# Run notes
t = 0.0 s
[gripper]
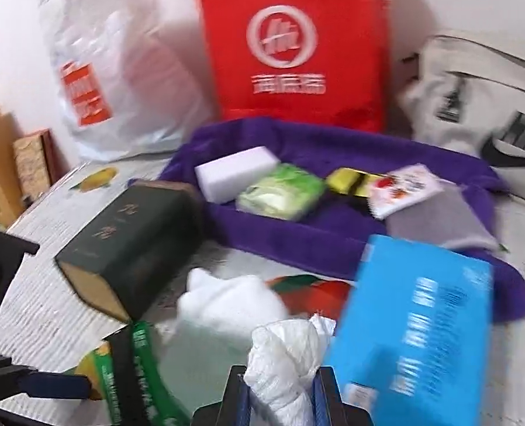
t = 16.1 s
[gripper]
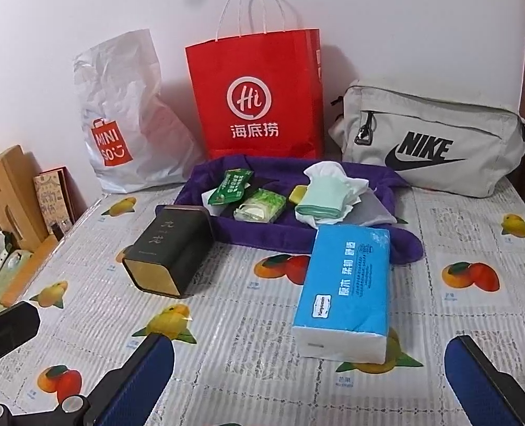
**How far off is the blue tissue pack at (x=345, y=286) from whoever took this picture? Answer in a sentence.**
The range from the camera to the blue tissue pack at (x=345, y=286) is 29.9 cm.

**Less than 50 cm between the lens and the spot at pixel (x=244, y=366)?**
Yes.

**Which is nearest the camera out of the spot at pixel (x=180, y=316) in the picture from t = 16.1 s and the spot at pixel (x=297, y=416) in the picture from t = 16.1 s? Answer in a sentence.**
Between the spot at pixel (x=180, y=316) in the picture from t = 16.1 s and the spot at pixel (x=297, y=416) in the picture from t = 16.1 s, the lens is nearest to the spot at pixel (x=297, y=416) in the picture from t = 16.1 s.

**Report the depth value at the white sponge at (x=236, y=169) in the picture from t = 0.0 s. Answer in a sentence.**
The distance between the lens and the white sponge at (x=236, y=169) in the picture from t = 0.0 s is 38.0 cm.

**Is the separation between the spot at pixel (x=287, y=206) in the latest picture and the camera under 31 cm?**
No.

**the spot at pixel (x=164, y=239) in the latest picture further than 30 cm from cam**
Yes.

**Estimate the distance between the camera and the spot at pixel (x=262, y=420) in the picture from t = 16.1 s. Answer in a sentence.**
The spot at pixel (x=262, y=420) in the picture from t = 16.1 s sits 25.2 cm from the camera.

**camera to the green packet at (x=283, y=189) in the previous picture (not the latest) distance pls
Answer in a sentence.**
The camera is separated from the green packet at (x=283, y=189) in the previous picture (not the latest) by 34.7 cm.

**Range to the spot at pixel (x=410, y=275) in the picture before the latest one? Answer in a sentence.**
The z-distance from the camera to the spot at pixel (x=410, y=275) in the picture before the latest one is 20.2 cm.

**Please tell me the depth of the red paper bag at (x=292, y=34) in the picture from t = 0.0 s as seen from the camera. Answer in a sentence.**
Looking through the camera, the red paper bag at (x=292, y=34) in the picture from t = 0.0 s is about 40.7 cm away.

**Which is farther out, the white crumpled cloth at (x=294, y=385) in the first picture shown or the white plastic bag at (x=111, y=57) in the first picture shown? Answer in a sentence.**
Of the white crumpled cloth at (x=294, y=385) in the first picture shown and the white plastic bag at (x=111, y=57) in the first picture shown, the one with the larger depth is the white plastic bag.

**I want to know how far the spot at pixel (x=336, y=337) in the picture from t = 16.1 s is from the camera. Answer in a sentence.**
The spot at pixel (x=336, y=337) in the picture from t = 16.1 s sits 27.0 cm from the camera.

